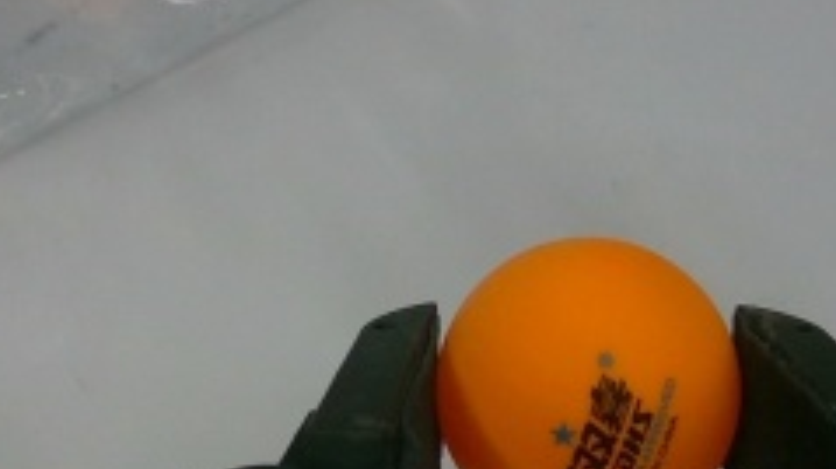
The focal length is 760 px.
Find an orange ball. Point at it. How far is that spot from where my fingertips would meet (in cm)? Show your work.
Where the fingertips would meet: at (583, 364), depth ≈ 11.2 cm
Orange ball: at (589, 376), depth ≈ 7.4 cm
Forward = object depth - fingertip depth = 7.4 - 11.2 = -3.8 cm
Right of the fingertips ≈ -0.2 cm
Down from the fingertips ≈ -0.1 cm
Total distance = √(forward² + right² + down²) = √((-3.8)² + (-0.2)² + (-0.1)²) = 3.8 cm
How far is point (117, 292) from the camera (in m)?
0.210
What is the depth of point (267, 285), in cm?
21.4
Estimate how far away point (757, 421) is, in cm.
8.8
